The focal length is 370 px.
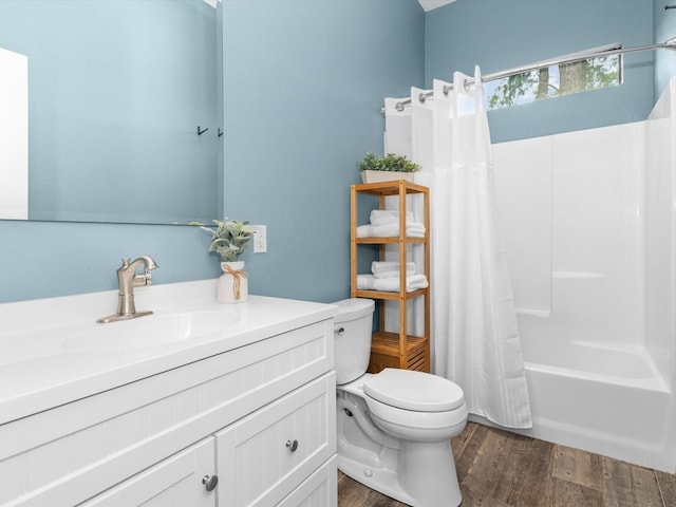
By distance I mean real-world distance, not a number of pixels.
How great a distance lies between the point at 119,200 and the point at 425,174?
1664 millimetres

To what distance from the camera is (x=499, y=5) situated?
2.66 metres

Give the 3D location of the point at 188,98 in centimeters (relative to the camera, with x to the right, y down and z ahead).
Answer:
(-53, -54, 131)

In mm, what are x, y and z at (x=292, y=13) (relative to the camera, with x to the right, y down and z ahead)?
(-206, -1077, 1669)

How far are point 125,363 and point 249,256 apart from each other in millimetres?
862

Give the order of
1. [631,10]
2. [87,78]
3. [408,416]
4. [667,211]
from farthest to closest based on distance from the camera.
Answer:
[631,10] → [667,211] → [408,416] → [87,78]

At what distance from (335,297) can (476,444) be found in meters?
1.04

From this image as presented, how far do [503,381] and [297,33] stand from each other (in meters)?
2.00

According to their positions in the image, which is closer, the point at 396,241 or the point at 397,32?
the point at 396,241

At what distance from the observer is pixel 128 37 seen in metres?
1.15

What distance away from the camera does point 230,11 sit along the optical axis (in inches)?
54.9

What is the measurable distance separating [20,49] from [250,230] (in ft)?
2.51

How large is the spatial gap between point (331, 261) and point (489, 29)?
2.15 meters

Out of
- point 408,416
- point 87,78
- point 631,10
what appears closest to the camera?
point 87,78

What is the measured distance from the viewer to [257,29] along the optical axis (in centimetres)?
150

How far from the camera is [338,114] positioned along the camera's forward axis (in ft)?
6.49

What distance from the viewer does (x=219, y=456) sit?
0.81 meters

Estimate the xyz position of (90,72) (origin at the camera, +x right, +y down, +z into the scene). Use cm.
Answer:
(-71, -52, 107)

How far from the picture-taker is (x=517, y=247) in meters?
2.57

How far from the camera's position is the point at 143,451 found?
0.67m

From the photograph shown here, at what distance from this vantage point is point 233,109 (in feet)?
4.63

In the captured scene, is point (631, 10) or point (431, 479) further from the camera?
point (631, 10)

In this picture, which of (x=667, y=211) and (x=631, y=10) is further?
(x=631, y=10)
